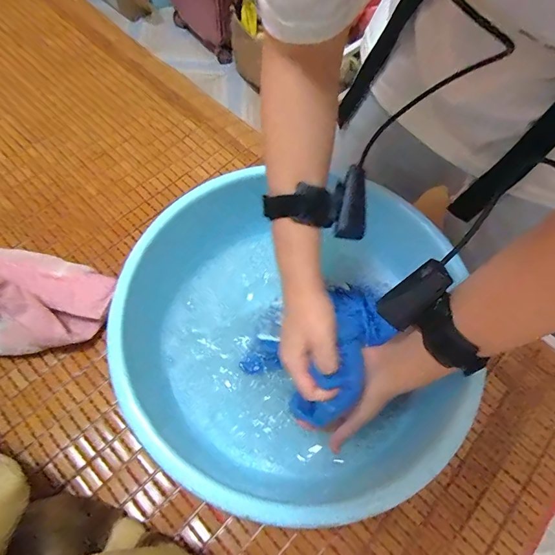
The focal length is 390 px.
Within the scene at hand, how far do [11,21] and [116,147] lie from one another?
0.642 meters

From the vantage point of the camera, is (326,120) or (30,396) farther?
(30,396)

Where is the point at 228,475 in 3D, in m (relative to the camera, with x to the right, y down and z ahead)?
(-0.055, 0.222, 0.434)

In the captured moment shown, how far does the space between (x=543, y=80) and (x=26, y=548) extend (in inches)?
24.47

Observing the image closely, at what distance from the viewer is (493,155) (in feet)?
1.336

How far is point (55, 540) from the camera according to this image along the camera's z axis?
37.4 centimetres

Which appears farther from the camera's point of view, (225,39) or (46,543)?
(225,39)

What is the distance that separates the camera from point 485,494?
460 mm

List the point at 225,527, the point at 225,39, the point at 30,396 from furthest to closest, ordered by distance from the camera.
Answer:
the point at 225,39
the point at 30,396
the point at 225,527

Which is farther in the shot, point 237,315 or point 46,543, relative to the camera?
point 237,315

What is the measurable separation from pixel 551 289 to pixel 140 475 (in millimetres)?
457

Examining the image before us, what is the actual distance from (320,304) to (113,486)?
0.324 meters

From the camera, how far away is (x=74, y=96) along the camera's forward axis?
27.69 inches

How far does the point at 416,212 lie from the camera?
1.340 feet

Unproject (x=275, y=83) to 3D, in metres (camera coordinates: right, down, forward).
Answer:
(-0.001, -0.162, 0.323)

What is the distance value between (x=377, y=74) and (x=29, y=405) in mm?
583

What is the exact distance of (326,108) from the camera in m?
0.340

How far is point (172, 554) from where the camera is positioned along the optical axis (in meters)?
0.352

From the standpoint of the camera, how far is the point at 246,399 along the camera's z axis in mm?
465

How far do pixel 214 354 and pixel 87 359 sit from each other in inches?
6.79

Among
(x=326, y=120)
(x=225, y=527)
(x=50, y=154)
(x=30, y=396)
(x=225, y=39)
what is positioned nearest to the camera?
(x=326, y=120)

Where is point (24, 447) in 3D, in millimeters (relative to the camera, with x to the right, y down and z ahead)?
(-298, 200, 456)

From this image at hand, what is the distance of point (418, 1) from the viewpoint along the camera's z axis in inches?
14.96
